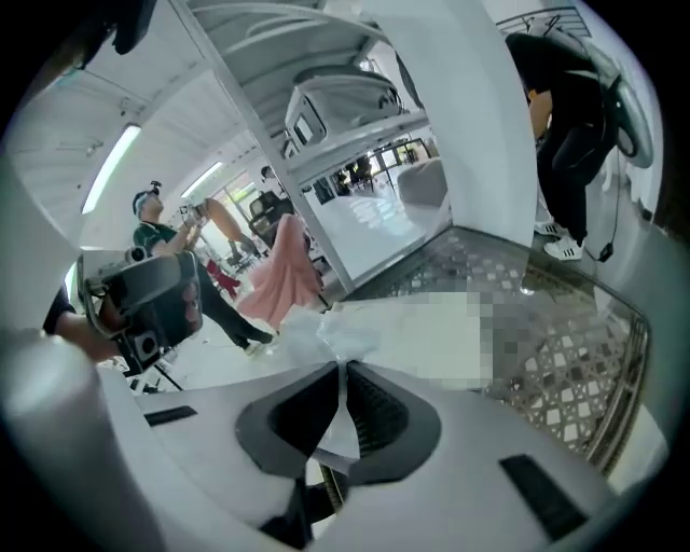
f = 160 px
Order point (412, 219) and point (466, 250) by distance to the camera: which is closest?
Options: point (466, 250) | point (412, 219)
point (466, 250)

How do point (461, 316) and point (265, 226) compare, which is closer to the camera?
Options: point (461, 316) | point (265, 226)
point (461, 316)

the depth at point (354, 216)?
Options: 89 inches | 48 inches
48 inches

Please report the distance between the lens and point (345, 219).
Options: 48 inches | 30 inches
48 inches

